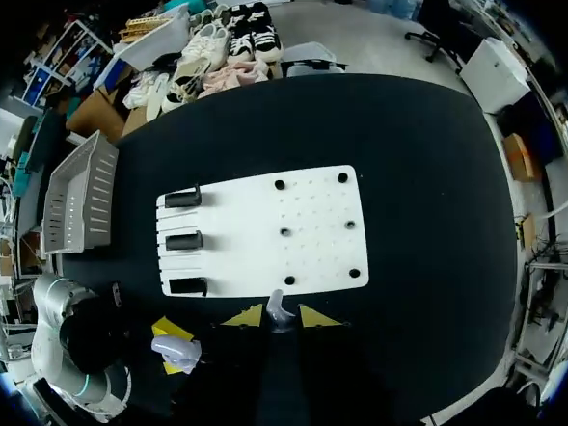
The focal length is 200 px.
For this image, is the camera closer to the point at [147, 226] or not, when compared with the point at [392, 303]? -> No.
How far away does the point at [402, 347] sit from the point where this was shot? Report lengths in cm. -> 21.5 centimetres.
Depth to the point at [339, 128], please. Report lengths in cm. -> 27.4 centimetres.
Looking at this photo, is the point at [154, 79] farther from the camera than the point at [202, 276]? -> Yes.
How far off is the point at [442, 277] from the point at [402, 347]? Report lengths in cm. -> 12.1 centimetres.
What's the range from the camera to the point at [442, 277]? Report lengths in cm. -> 22.4 centimetres.
Length of the straight line joining the point at [392, 303] and the point at [202, 276]? Report lengths in cm. -> 26.4 centimetres.
